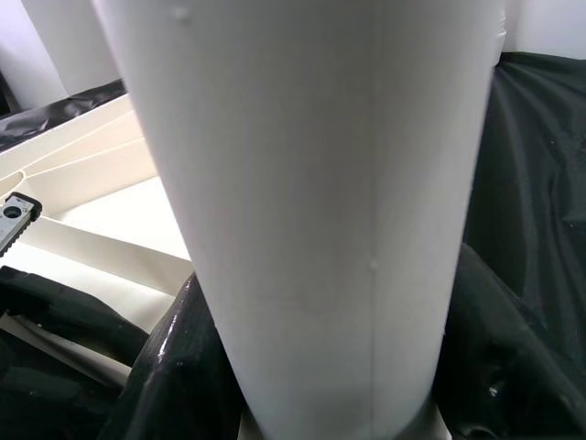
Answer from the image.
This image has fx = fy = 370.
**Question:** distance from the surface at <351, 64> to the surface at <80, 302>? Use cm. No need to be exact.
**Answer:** around 14 cm

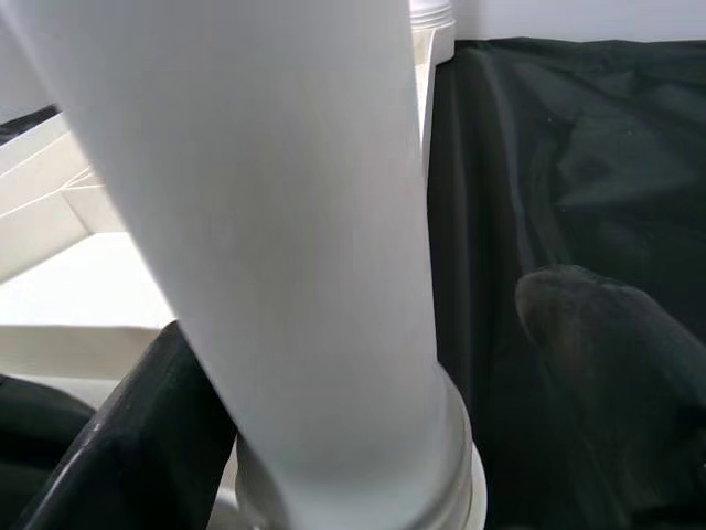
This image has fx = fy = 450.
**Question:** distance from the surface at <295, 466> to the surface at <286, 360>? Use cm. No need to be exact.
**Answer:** around 2 cm

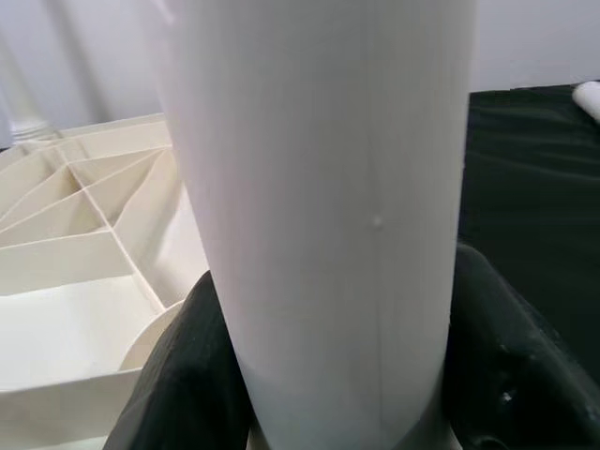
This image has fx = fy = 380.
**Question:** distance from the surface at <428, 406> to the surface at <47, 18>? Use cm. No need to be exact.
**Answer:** around 68 cm

